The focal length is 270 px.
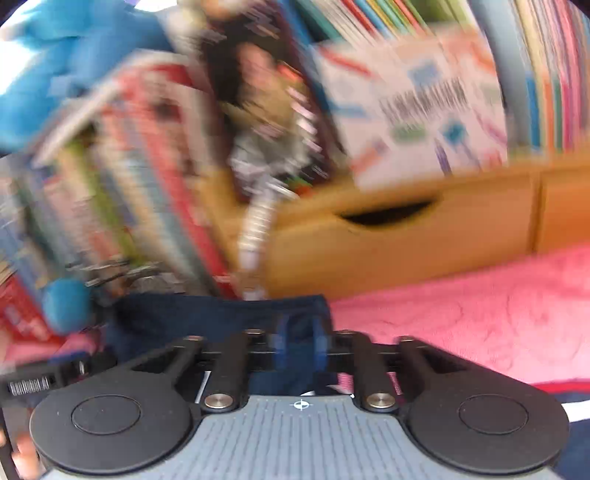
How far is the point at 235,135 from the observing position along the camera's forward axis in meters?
0.210

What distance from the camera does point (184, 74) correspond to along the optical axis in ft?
0.601

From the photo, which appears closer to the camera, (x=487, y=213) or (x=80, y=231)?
(x=487, y=213)

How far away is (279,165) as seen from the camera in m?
0.211

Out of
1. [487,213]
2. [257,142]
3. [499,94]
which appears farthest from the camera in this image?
[257,142]

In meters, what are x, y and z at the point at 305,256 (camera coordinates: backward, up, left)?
(-0.221, -0.001, -0.003)

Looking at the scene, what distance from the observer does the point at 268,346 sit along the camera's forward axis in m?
0.095

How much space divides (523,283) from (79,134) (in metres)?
0.428

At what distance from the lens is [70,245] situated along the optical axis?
228mm

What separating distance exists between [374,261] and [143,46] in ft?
0.975

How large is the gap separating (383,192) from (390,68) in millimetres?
88

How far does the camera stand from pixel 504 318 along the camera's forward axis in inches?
6.16

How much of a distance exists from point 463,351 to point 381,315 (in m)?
0.069

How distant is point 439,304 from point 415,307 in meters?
0.019

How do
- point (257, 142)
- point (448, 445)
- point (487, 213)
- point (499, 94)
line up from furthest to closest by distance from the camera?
1. point (257, 142)
2. point (487, 213)
3. point (499, 94)
4. point (448, 445)

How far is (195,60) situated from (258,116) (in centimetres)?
8.3

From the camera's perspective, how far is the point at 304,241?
0.215m

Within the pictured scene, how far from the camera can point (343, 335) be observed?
0.102 m

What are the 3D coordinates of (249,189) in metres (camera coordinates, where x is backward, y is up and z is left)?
(-0.223, 0.055, 0.043)

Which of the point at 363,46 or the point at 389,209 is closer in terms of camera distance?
the point at 363,46

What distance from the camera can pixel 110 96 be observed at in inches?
6.73

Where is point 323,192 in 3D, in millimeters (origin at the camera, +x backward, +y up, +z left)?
(-201, 47, -16)

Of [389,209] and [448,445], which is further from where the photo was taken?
[389,209]
